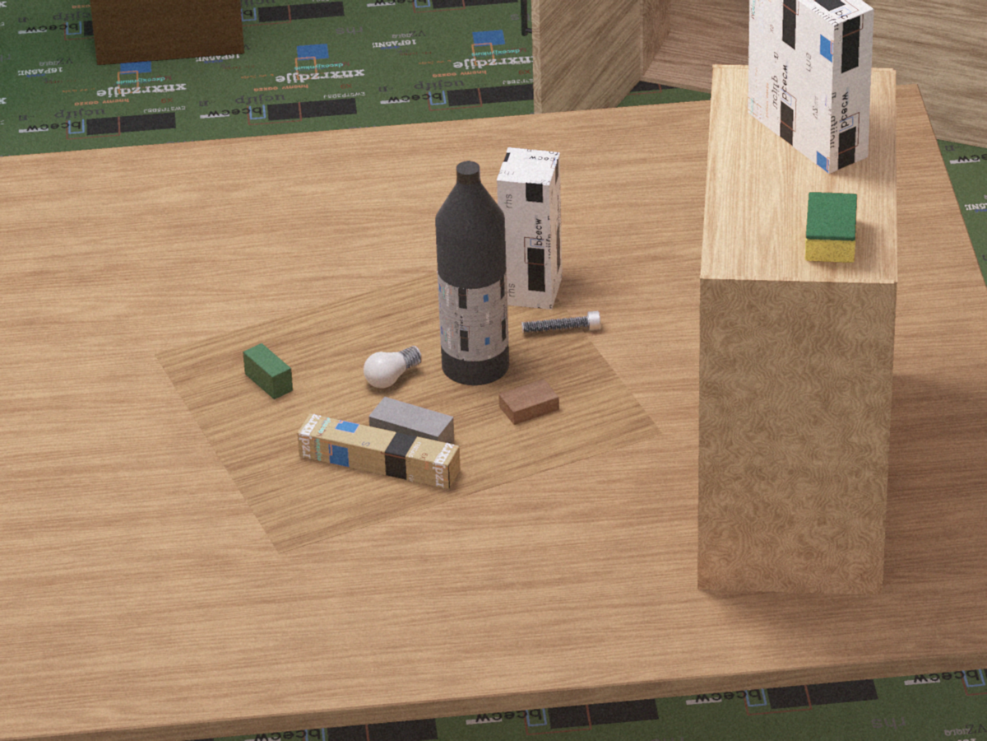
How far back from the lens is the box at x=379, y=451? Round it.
4.7m
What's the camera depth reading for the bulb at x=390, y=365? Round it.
4.8m
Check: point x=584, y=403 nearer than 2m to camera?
Nope
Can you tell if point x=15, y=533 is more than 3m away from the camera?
Yep
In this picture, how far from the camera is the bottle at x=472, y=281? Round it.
4.8m
